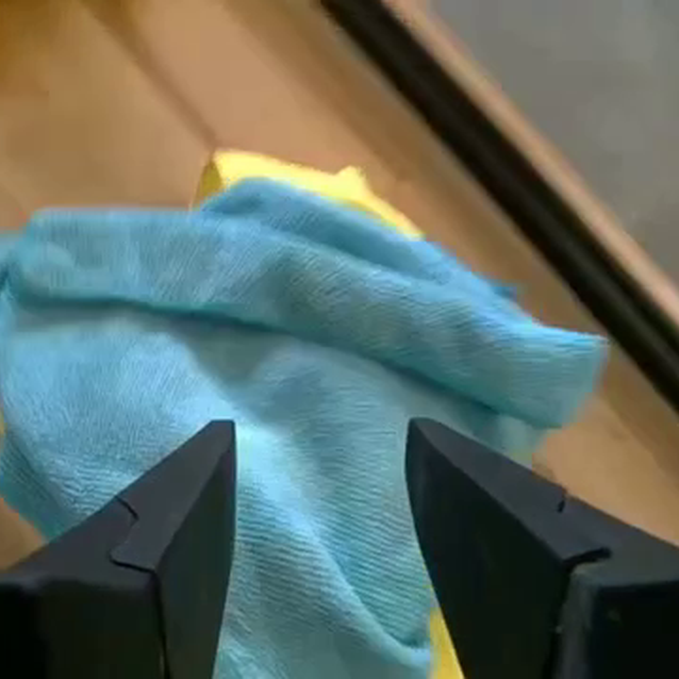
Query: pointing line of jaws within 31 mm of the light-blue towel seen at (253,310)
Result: Yes.
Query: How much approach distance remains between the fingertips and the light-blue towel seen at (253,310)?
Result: 4.3 in.
